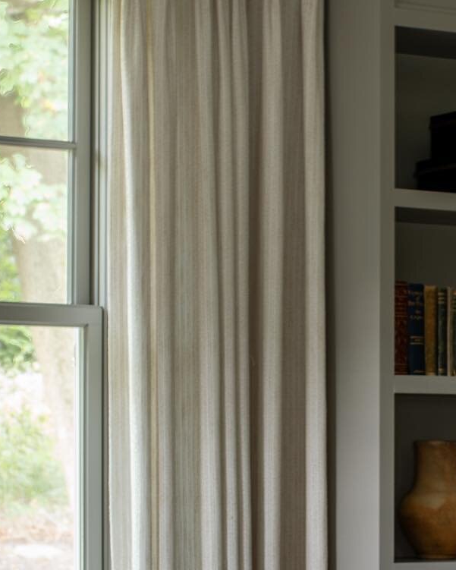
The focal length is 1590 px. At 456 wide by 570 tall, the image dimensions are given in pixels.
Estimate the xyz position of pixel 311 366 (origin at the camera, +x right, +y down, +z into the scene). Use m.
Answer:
(0.20, 0.19, 3.74)

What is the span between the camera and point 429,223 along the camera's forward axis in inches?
159

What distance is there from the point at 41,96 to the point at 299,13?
65 centimetres

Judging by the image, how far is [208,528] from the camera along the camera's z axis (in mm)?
3631

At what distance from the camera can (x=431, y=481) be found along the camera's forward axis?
3.82 meters

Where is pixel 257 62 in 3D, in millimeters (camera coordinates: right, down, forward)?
(72, -528, 3844)

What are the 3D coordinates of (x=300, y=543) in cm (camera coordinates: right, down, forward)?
(17, 62, 376)

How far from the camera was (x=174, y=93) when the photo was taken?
3750 mm

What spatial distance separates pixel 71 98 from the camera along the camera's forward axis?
3885 millimetres

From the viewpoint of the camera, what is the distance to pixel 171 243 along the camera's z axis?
371 centimetres

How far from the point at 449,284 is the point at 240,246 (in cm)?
63

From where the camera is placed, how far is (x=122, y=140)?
3.70 m

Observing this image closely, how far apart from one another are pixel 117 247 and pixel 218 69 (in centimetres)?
49

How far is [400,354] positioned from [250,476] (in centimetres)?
46

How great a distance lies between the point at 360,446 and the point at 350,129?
2.50 feet

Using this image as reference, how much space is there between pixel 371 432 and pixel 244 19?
102 centimetres

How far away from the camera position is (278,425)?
371 centimetres

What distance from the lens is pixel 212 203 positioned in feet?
12.2
